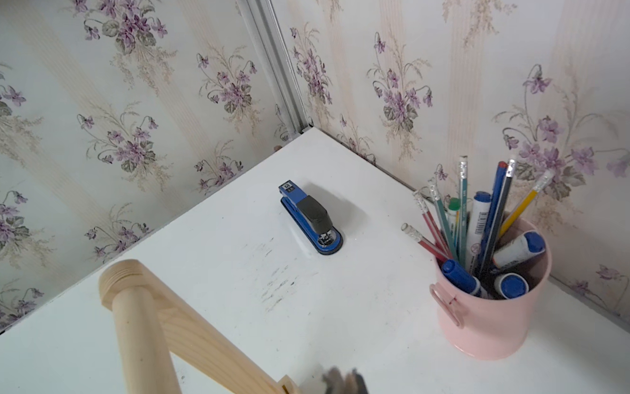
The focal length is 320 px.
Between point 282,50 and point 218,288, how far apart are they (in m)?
0.439

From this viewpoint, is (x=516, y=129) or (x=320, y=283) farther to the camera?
(x=320, y=283)

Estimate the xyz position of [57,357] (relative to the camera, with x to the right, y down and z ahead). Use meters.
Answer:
(-0.372, 0.218, 0.487)

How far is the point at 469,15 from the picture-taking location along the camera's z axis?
305mm

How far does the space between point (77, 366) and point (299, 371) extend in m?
0.330

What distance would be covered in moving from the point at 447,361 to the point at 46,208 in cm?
67.1

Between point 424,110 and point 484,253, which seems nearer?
point 484,253

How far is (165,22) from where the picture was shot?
568mm

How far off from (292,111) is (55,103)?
403mm

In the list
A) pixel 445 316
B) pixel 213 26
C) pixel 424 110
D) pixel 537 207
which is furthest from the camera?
pixel 213 26

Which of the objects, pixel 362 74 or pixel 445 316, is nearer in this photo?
pixel 445 316

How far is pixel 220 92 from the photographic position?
2.168 feet

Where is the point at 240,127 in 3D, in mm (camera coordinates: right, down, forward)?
(-156, -138, 712)

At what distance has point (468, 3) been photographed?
0.984 ft

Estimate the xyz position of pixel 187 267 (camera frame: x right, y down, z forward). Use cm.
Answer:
(-20.4, 10.8, 53.2)

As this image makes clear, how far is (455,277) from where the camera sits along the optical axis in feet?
0.851

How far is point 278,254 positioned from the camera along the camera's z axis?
49.1cm

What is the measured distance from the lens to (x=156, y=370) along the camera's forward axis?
0.446ft

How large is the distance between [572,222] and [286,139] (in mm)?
596

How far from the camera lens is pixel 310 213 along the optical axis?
449 mm

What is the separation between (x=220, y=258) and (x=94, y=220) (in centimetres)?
29.0

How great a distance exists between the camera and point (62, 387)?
0.449 metres

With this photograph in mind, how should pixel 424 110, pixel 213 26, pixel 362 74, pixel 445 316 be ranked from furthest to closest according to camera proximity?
pixel 213 26 → pixel 362 74 → pixel 424 110 → pixel 445 316
